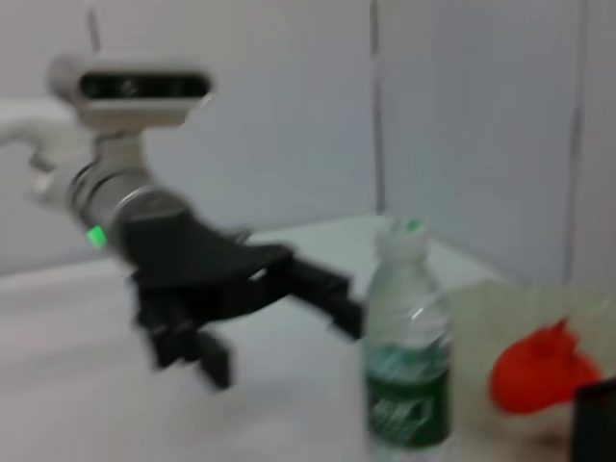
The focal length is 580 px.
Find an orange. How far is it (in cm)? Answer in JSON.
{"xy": [538, 371], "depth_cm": 42.4}
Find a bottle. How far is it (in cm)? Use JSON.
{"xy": [407, 359], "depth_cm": 36.7}
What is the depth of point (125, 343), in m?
0.604
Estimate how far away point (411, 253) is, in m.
0.355
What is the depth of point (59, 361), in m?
0.576
